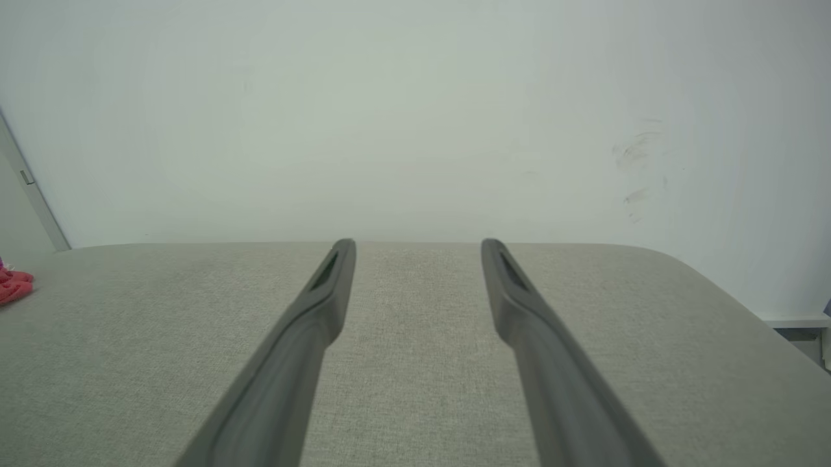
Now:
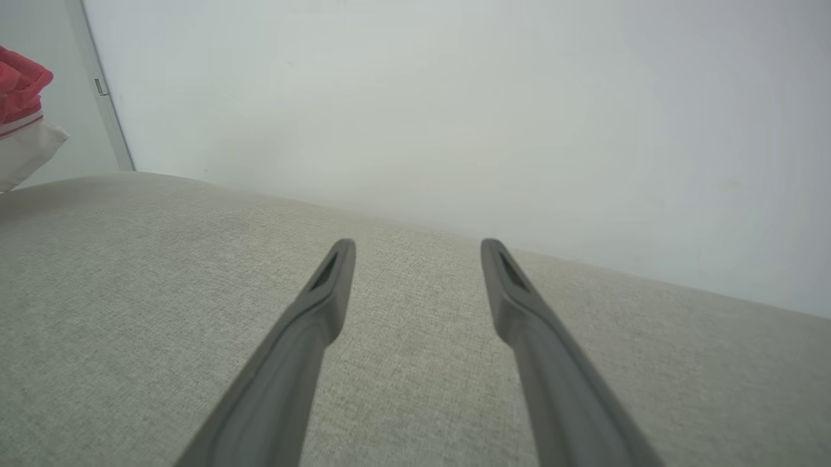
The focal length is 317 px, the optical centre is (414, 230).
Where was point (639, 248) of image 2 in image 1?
[492, 225]
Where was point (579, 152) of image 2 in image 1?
[437, 170]
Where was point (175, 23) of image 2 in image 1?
[100, 115]
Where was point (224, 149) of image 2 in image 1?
[163, 213]
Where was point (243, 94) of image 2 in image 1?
[175, 165]
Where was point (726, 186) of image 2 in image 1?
[528, 176]
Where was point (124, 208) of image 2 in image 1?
[112, 274]
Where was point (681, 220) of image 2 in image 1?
[510, 202]
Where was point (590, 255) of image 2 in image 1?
[464, 237]
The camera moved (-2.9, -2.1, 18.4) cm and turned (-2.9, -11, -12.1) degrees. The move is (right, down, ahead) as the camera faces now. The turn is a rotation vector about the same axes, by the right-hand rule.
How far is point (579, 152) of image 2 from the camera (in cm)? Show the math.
Same point in image 1: (437, 170)
Lens distortion: small
With the camera's turn undone = (437, 170) rotated by (2.9, 11, 12.1) degrees = (515, 164)
Shift in x = 515 - 579 = -64 px
Pixels from centre = 515 - 414 = 101 px
Depth = (focal length · move right - pixels from centre · move ahead) / shift = (317 · (-2.9) - 101 · 18.4) / (-64) = (-919.3 - 1858.4) / (-64) = -2777.7 / (-64) = 43.4 cm
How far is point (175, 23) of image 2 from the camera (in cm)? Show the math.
Same point in image 1: (100, 115)
Lens distortion: too large to triangulate
Depth by eye ≈ 58.8 cm
